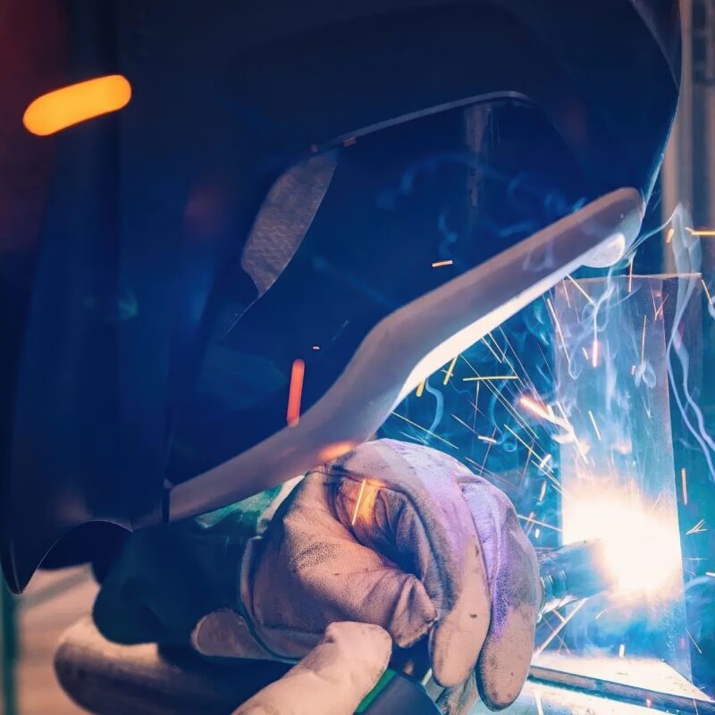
Input: depth from camera for the glove finger at x=422, y=538
(in centimetres)
Output: 41 centimeters
Input: Estimate depth: the torch nozzle. (in centimetres)
Output: 49 centimeters
Input: More than 22 centimeters between the camera and point x=282, y=577?
Output: yes
